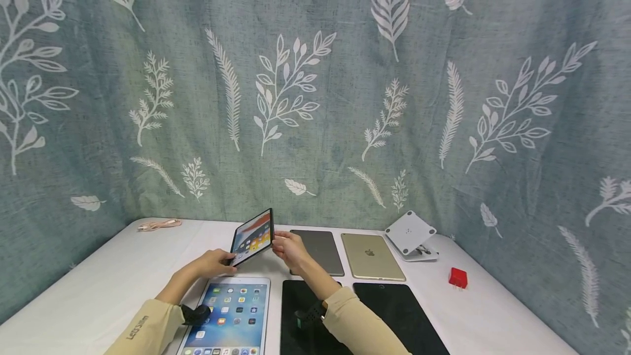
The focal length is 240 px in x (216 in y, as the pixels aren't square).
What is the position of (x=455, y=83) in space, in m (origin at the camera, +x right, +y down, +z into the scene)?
(0.388, -0.274, 0.644)

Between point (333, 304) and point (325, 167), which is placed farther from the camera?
point (325, 167)

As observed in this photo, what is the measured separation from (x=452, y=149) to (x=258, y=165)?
1.836ft

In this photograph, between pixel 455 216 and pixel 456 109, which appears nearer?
pixel 456 109

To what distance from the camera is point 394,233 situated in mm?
749

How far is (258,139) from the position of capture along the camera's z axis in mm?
654

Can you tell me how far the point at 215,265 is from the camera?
1.568 feet

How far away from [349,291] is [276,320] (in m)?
0.158

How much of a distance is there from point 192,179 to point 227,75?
33.6 centimetres

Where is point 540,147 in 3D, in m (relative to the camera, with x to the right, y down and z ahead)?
(0.513, -0.072, 0.540)

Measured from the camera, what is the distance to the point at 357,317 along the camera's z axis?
1.177ft

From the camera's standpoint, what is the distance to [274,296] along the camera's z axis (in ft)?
1.645

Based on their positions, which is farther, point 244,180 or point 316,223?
point 316,223

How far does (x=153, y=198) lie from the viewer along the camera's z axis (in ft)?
2.374

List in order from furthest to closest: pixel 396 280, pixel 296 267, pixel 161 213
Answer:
pixel 161 213 > pixel 396 280 > pixel 296 267

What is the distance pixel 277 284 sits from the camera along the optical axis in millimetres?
535

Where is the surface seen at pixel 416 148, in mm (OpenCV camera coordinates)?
(317, -93, 715)

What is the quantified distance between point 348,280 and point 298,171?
0.348 m

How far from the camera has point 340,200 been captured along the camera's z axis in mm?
767

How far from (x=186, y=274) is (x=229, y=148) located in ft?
1.232

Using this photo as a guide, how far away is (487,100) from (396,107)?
22.3 cm

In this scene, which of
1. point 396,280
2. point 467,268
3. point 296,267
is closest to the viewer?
point 296,267

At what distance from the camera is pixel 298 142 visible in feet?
2.249
